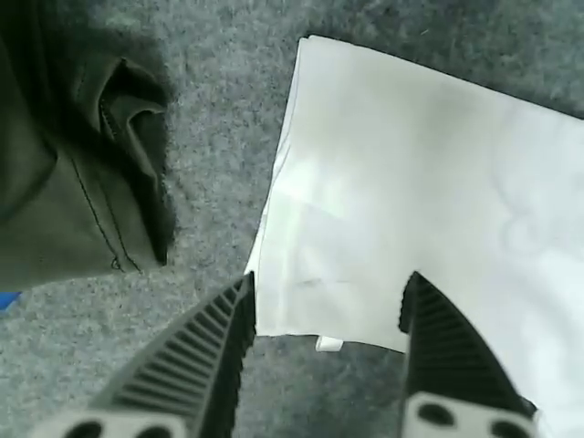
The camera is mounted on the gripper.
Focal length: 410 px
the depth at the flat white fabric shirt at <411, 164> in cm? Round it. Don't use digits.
Eighteen centimetres
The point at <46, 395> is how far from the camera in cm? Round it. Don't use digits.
Twenty-three centimetres
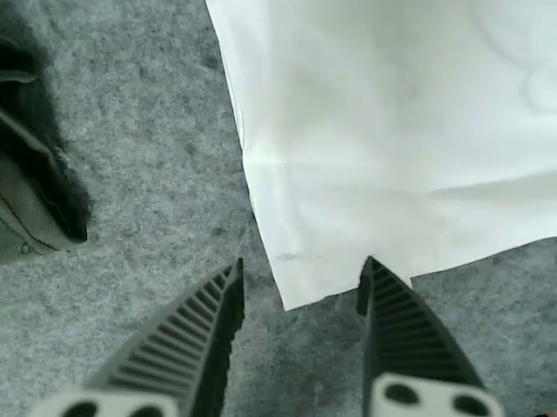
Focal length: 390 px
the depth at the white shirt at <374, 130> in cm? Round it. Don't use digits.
Sixteen centimetres
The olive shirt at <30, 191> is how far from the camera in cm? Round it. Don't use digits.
Fifteen centimetres
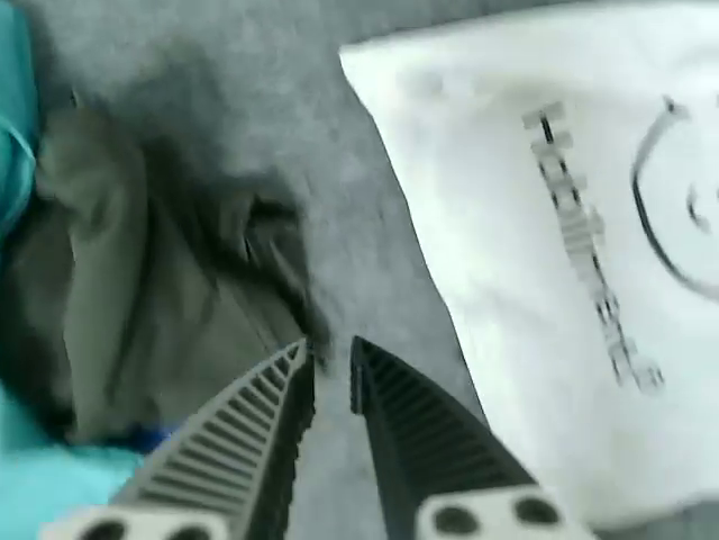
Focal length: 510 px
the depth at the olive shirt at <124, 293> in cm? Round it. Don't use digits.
Twenty centimetres
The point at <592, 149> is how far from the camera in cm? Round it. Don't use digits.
Twenty-three centimetres
